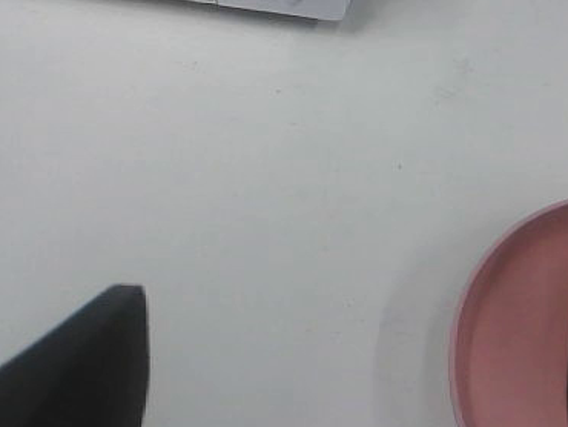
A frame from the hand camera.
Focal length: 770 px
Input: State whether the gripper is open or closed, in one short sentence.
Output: It can't be told for certain, because only one dark finger-like shape is clearly in view.
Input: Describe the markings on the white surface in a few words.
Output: Small dark specks and faint smudges
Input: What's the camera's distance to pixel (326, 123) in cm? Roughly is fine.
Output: 48 centimeters.
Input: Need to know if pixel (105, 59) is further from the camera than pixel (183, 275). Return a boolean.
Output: True
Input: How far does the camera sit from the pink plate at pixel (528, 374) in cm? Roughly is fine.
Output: 36 centimeters.
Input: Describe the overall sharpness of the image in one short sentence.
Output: The image is slightly soft and grainy, with the dark shape at the lower left blurred.
